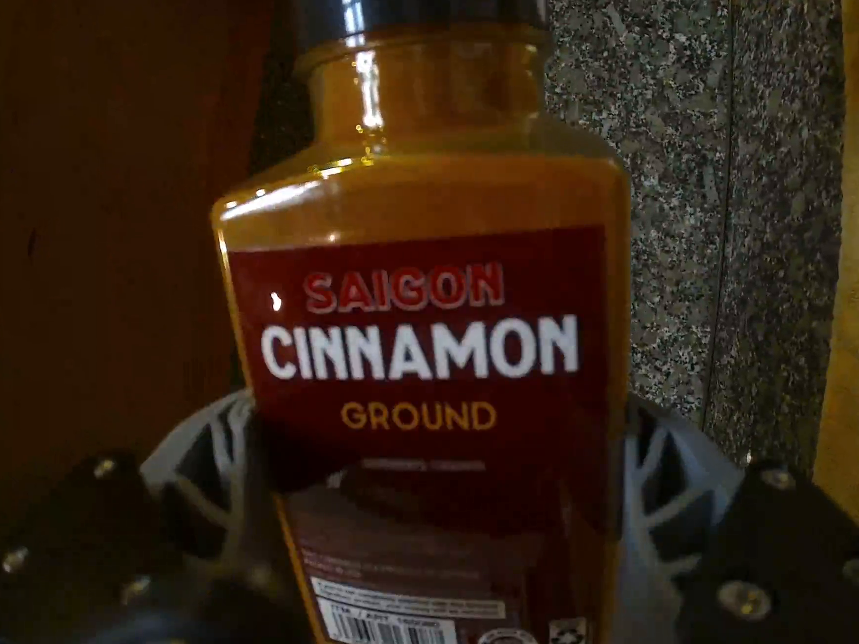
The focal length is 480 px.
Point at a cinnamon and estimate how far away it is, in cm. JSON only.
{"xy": [425, 248], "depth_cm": 7.9}
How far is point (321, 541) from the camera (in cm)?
9.6
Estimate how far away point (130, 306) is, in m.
0.356
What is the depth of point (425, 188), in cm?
7.7
